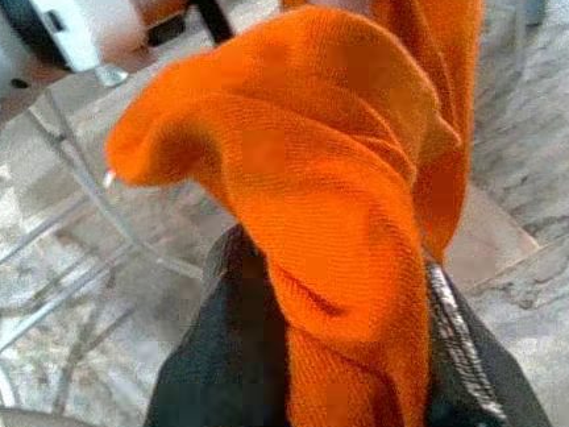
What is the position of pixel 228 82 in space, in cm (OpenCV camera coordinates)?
(-0.7, -1.7, 6.9)

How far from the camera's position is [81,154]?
101.2 centimetres

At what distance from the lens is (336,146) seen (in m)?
0.061

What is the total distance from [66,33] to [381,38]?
10.0cm

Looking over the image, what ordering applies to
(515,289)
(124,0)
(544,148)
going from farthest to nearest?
1. (544,148)
2. (515,289)
3. (124,0)

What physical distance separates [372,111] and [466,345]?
0.099ft

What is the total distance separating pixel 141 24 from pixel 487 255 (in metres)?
0.982

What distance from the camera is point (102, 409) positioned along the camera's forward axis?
0.980 m

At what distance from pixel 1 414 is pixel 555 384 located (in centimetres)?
79.1

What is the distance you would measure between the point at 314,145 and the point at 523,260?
40.52 inches

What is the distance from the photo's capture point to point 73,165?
38.77 inches

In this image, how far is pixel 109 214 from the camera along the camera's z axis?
102.1 centimetres

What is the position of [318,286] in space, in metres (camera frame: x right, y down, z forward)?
(0.004, 0.008, 0.058)

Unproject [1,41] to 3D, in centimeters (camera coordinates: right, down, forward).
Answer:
(-9.6, -5.8, 18.0)

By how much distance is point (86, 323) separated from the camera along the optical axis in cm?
112.6

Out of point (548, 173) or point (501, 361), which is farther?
point (548, 173)

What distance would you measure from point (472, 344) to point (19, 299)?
1.347m

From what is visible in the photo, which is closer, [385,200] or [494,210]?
[385,200]

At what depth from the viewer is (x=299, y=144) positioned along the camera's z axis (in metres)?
0.060

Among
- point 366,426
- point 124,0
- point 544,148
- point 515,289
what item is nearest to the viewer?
point 366,426

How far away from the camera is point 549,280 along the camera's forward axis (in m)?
0.947

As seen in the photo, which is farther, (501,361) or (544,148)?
(544,148)

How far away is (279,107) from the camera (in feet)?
0.207
